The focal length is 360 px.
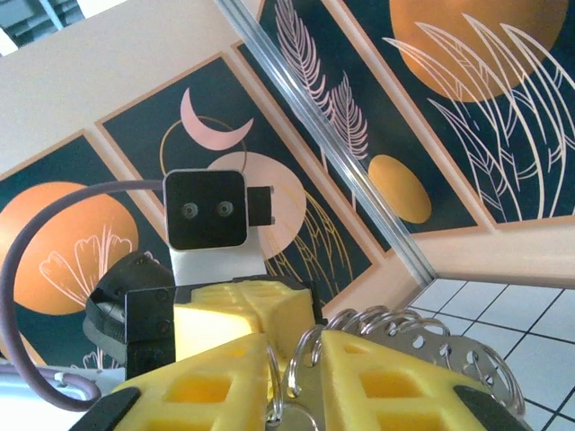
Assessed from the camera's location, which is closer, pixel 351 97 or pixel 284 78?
pixel 351 97

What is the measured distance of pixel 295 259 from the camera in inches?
31.99

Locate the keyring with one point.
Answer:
[409,346]

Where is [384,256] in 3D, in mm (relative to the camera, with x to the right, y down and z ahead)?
(237, 91, 867)

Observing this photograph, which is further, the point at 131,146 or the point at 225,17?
the point at 225,17

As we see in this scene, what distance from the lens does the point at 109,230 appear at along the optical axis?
0.720 meters

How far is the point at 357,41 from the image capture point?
0.606 m

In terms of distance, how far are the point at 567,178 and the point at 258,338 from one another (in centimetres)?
53.3

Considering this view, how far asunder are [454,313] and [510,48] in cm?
45.8

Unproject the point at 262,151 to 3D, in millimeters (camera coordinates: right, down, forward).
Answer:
(-56, -157, 821)

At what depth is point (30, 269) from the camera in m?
0.677

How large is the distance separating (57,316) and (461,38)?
2.708 ft

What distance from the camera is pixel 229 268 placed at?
0.197m

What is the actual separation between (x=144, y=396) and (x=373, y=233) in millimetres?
837

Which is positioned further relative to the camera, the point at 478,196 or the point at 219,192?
the point at 478,196

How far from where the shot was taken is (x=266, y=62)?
0.827 meters

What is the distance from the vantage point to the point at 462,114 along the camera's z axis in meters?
0.527

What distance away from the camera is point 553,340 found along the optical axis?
46.9 centimetres
